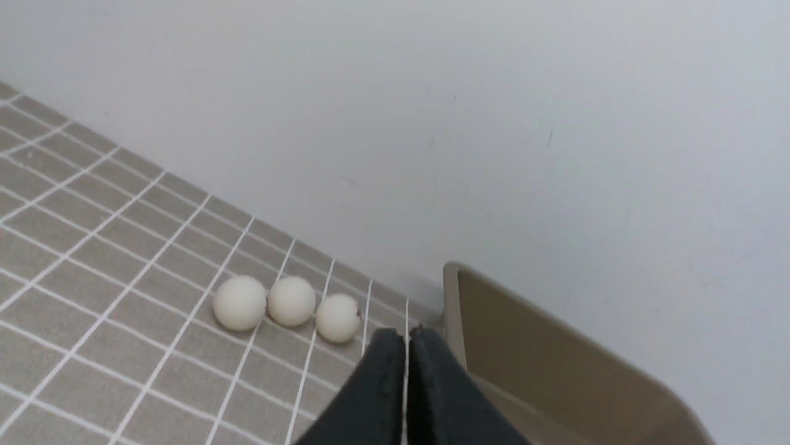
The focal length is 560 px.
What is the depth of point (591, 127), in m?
0.553
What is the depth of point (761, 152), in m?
0.566
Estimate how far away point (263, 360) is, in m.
0.432
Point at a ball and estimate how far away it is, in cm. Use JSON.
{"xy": [239, 298], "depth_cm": 43.6}
